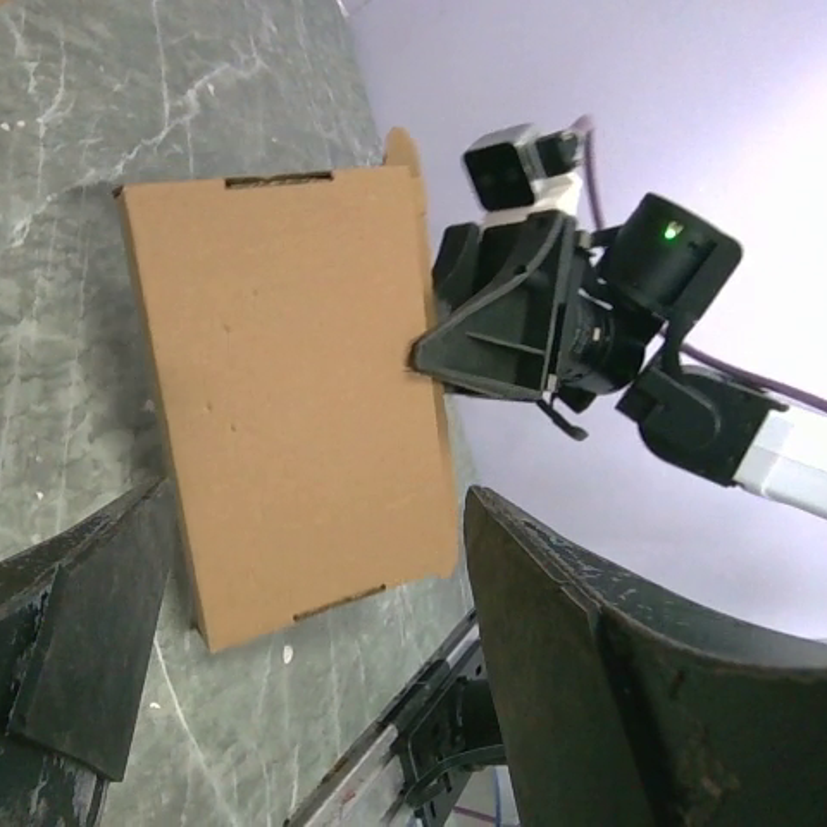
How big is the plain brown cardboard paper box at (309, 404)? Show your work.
Real size ≈ 19.6 cm
Opposite edges: (267, 180), (347, 600)
Size in pixels = √((347 - 267)² + (600 - 180)²) = 428 px
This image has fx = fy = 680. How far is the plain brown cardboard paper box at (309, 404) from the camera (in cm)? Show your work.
Distance from the camera = focal length × real size / size in pixels = 680 × 19.6 / 428 = 31.1 cm
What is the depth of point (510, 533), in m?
0.116
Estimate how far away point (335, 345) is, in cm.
30.6
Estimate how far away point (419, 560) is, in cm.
34.1
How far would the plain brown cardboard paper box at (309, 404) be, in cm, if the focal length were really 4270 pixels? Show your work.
Distance from the camera = focal length × real size / size in pixels = 4270 × 19.6 / 428 = 195.5 cm
